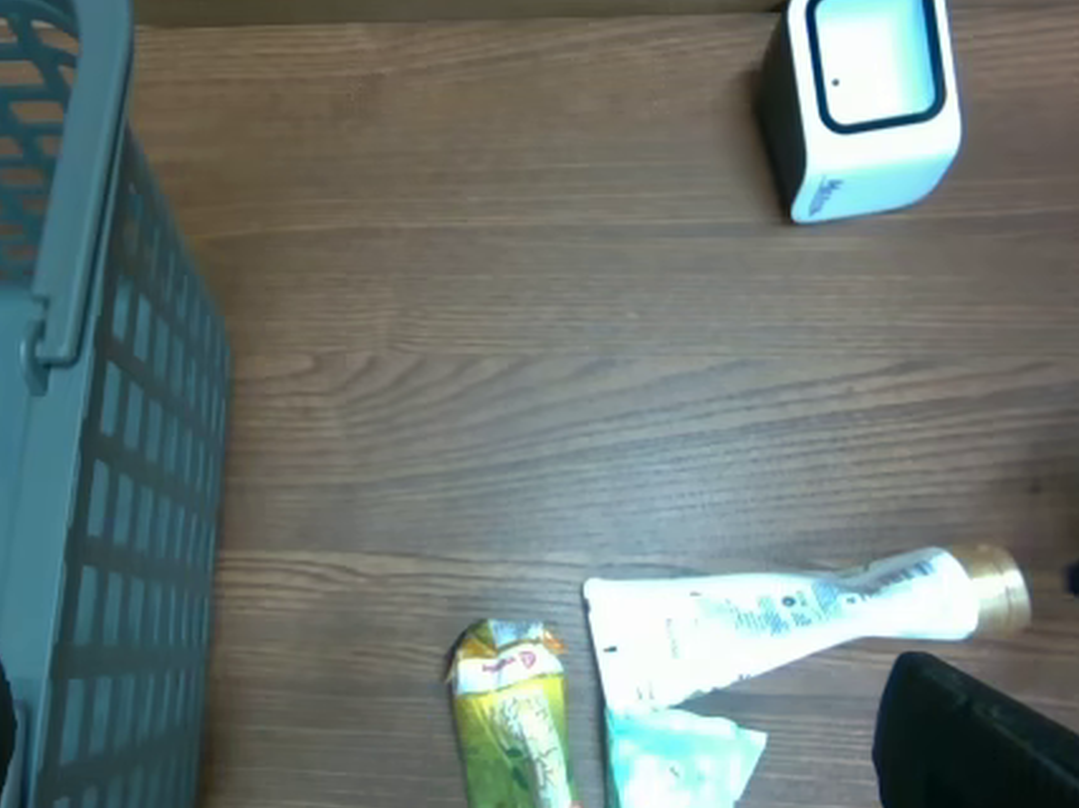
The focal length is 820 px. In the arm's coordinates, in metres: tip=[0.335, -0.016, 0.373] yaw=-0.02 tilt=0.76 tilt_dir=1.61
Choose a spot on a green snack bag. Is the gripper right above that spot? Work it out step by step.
Green snack bag: at (509, 695)
Going straight down, the gripper lands at: (461, 671)
Offset right in the picture ≈ 0.024 m
Offset up in the picture ≈ -0.012 m
Picture right, in the arm's axes = (cos(yaw), sin(yaw)) = (cos(-0.02), sin(-0.02)) = (1.000, -0.020)
Picture up, in the arm's axes = (-sin(yaw), cos(yaw)) = (0.020, 1.000)
Move = offset right * picture right + offset up * picture up = 0.024 * (1.000, -0.020) + (-0.012) * (0.020, 1.000) = (0.024, -0.012) m
Goal = tip + move = (0.335, -0.016) + (0.024, -0.012) = (0.359, -0.028) m
Length of the move = sqrt(0.024^2 + (-0.012)^2) = 0.027 m
Lined up (within 0.02 m)? 0.027 >= 0.02, so no
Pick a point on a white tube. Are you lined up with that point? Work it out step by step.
White tube: at (693, 632)
Going straight down, the gripper lands at: (461, 671)
Offset right in the picture ≈ 0.125 m
Offset up in the picture ≈ 0.021 m
Picture right, in the arm's axes = (cos(yaw), sin(yaw)) = (cos(-0.02), sin(-0.02)) = (1.000, -0.020)
Picture up, in the arm's axes = (-sin(yaw), cos(yaw)) = (0.020, 1.000)
Move = offset right * picture right + offset up * picture up = 0.125 * (1.000, -0.020) + 0.021 * (0.020, 1.000) = (0.125, 0.019) m
Goal = tip + move = (0.335, -0.016) + (0.125, 0.019) = (0.460, 0.003) m
Length of the move = sqrt(0.125^2 + 0.019^2) = 0.126 m
Lined up (within 0.02 m)? 0.126 >= 0.02, so no
